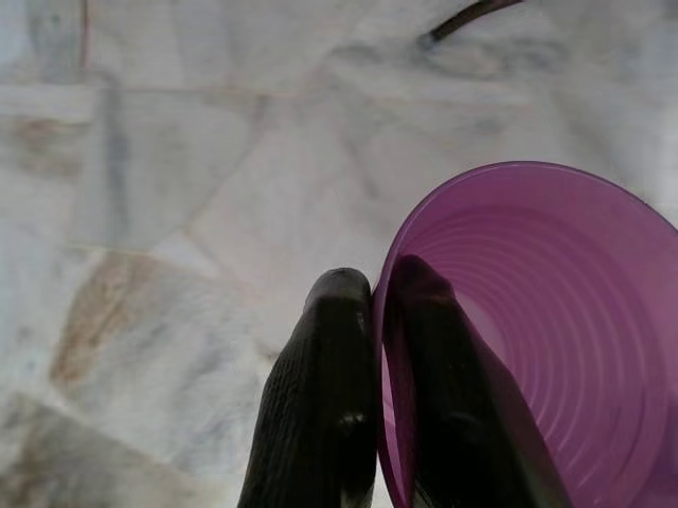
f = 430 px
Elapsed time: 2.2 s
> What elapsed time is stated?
2.2 s
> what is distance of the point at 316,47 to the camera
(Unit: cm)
Roughly 81.6 centimeters.
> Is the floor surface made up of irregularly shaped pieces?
Yes, the surface is composed of irregularly shaped pieces.
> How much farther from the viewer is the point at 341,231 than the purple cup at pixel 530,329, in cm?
Roughly 63.3 centimeters.
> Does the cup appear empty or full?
It appears empty.
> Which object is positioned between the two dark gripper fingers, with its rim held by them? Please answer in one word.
Cup
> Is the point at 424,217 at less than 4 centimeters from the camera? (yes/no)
No.
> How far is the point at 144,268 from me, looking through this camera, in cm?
Roughly 82.2 centimeters.
